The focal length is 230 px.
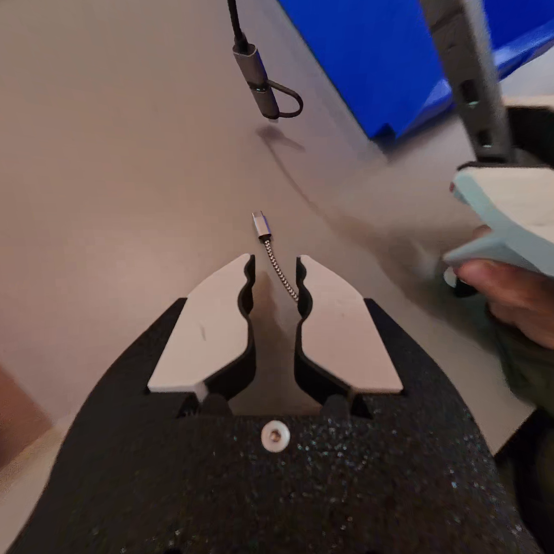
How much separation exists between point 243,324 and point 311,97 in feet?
0.721

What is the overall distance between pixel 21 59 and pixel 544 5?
0.430 metres

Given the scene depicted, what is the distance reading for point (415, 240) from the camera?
0.677 feet

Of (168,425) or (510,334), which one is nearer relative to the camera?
(168,425)

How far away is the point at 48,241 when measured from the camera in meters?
0.156

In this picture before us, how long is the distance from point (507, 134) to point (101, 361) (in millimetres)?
231

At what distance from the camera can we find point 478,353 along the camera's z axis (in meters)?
0.203

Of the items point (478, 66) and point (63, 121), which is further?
point (63, 121)

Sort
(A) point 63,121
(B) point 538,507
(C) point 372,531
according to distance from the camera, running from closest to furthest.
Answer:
1. (C) point 372,531
2. (A) point 63,121
3. (B) point 538,507

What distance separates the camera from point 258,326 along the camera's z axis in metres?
0.174

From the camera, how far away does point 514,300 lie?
0.114 meters

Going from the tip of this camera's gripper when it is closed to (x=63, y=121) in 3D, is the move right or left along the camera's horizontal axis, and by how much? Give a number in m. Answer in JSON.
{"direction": "left", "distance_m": 0.153}

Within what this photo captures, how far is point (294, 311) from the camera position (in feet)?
0.591

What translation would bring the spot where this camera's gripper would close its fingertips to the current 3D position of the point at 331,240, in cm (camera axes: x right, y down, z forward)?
(4.5, -1.9, 4.9)

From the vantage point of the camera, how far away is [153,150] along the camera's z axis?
6.94 inches

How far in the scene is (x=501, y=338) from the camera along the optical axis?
19.0cm

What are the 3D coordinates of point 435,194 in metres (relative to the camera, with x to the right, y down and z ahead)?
(0.148, -0.077, 0.216)

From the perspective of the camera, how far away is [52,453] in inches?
5.60

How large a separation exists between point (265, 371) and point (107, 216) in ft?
0.521

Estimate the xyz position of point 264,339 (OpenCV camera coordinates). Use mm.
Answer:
(-9, 47, 173)

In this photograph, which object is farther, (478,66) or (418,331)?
(418,331)

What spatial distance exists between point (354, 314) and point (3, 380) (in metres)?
0.210

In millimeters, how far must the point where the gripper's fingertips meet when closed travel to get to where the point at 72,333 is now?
142

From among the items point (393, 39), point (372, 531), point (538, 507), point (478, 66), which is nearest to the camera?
point (372, 531)

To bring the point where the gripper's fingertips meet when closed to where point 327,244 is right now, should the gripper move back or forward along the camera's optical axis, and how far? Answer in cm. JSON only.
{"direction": "forward", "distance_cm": 4.9}

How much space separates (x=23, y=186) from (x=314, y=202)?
207 mm

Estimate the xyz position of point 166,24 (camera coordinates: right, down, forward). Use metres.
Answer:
(-0.091, -0.207, 0.190)
